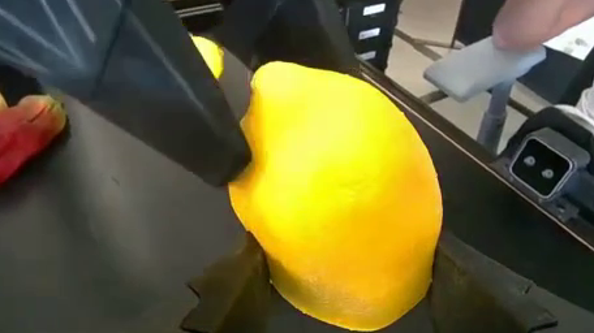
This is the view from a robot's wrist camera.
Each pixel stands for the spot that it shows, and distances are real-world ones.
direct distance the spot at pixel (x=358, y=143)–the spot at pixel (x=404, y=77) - 211.8 cm
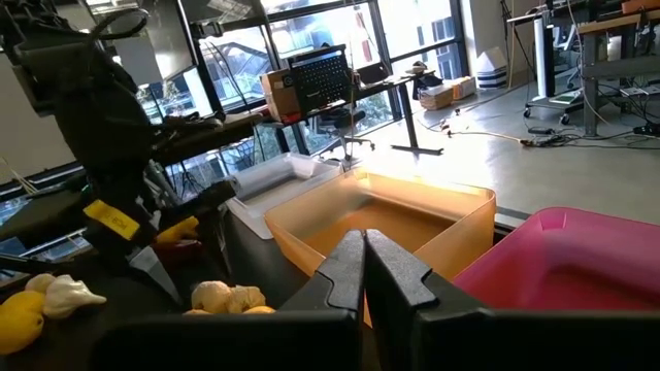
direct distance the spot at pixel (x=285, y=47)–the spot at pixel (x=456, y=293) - 444.8 cm
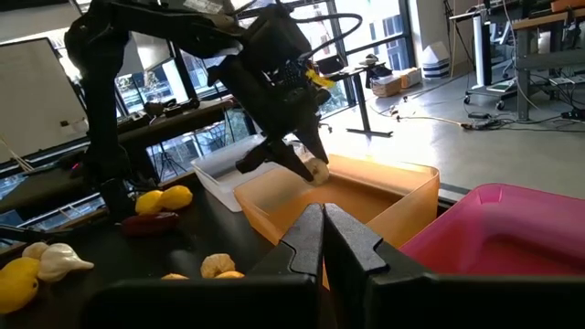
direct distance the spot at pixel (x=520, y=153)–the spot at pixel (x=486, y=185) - 241.3 cm
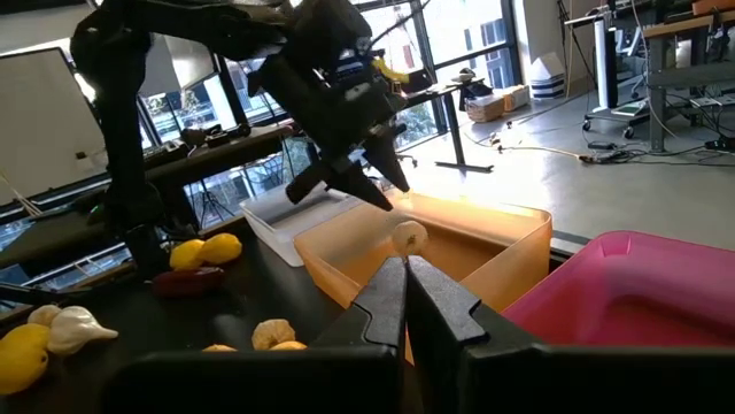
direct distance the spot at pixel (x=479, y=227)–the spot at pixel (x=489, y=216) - 2.7 cm
